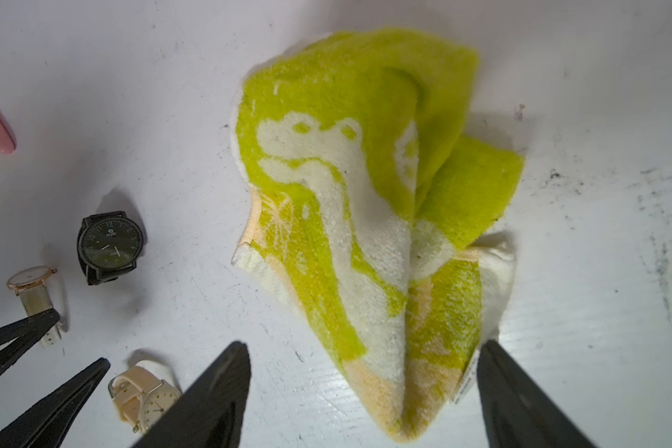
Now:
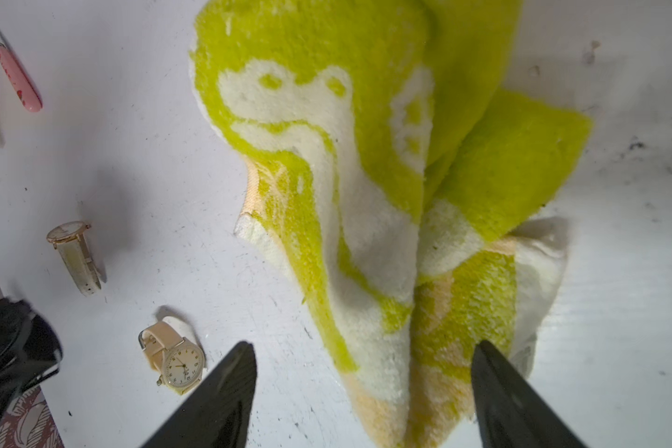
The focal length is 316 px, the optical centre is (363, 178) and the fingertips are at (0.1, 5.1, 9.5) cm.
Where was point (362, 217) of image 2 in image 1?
[372, 224]
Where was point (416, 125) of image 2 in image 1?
[411, 158]
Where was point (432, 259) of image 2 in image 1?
[417, 266]
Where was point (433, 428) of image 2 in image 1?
[423, 409]
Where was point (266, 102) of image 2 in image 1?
[293, 143]
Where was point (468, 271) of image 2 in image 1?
[443, 277]
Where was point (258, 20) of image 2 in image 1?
[302, 86]
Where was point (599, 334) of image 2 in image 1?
[545, 321]
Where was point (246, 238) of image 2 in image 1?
[243, 266]
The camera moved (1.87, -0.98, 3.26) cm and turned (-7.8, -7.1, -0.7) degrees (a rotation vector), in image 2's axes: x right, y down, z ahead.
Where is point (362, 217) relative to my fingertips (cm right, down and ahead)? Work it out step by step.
Match in image 1: (372, 224)
Lens distortion: small
Without the rotation = (372, 224) rotated by (7.8, 7.1, 0.7) degrees = (411, 181)
Shift in x = 411 - 362 = 49 px
Pixels from centre = 411 - 363 = 48 px
Depth = (focal length * move right - pixels from centre * move ahead) / shift = (316 * 1.87 - 48 * 3.26) / 49 = (590.92 - 156.48) / 49 = 434.44 / 49 = 8.9 cm
Right of the camera = (x - centre x) * depth / focal length = (362 - 363) * 8.9 / 316 = 0.0 cm
Down from the camera = (y - centre y) * depth / focal length = (217 - 178) * 8.9 / 316 = 1.1 cm
Offset = (right, down, depth) - fingertips = (0.0, 1.1, 8.9) - (0.1, 5.1, 9.5) = (-0.1, -4.0, -0.6) cm
Would closing now pinch that exact spot? no
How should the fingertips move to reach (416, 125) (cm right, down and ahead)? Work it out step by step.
Match in image 1: (411, 158)
Lens distortion: small
Without the rotation = (411, 158) rotated by (7.8, 7.1, 0.7) degrees = (454, 114)
Shift in x = 454 - 416 = 38 px
Pixels from centre = 454 - 363 = 91 px
Depth = (focal length * move right - pixels from centre * move ahead) / shift = (316 * 1.87 - 91 * 3.26) / 38 = (590.92 - 296.66) / 38 = 294.26 / 38 = 7.7 cm
Right of the camera = (x - centre x) * depth / focal length = (416 - 363) * 7.7 / 316 = 1.3 cm
Down from the camera = (y - centre y) * depth / focal length = (125 - 178) * 7.7 / 316 = -1.3 cm
Offset = (right, down, depth) - fingertips = (1.3, -1.3, 7.7) - (0.1, 5.1, 9.5) = (1.2, -6.4, -1.8) cm
Would closing now pinch that exact spot? no
